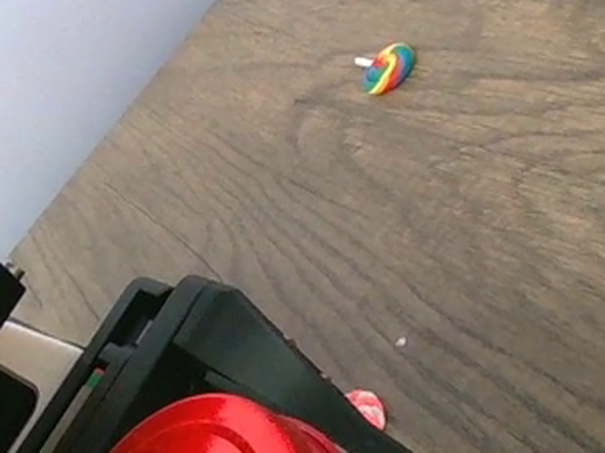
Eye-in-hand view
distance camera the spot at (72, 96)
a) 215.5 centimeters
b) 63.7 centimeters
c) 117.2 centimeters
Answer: b) 63.7 centimeters
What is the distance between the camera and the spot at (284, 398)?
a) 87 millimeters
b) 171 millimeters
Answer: b) 171 millimeters
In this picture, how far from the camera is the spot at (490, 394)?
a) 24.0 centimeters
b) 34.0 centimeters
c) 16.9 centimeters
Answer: a) 24.0 centimeters
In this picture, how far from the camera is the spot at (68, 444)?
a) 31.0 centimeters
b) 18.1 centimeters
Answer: b) 18.1 centimeters
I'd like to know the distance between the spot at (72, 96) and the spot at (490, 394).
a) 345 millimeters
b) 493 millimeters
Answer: b) 493 millimeters
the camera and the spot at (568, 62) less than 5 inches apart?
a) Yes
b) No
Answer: b) No
